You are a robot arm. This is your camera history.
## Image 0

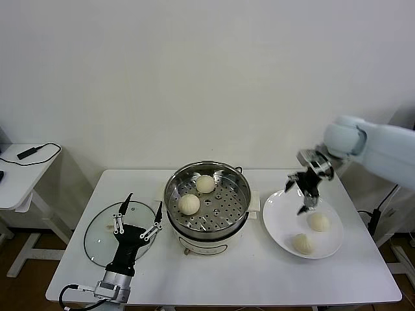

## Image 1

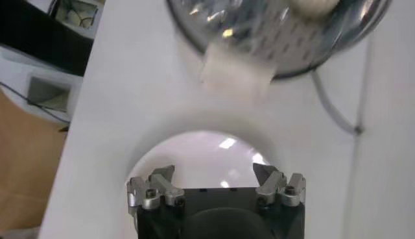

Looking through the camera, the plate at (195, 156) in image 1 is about 42.4 centimeters away.
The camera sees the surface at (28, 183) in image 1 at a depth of 107.7 centimeters.
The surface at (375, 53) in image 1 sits 49.7 centimeters from the camera.
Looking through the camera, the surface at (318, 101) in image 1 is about 47.2 centimeters away.
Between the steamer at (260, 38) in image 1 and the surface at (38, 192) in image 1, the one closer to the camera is the steamer at (260, 38) in image 1.
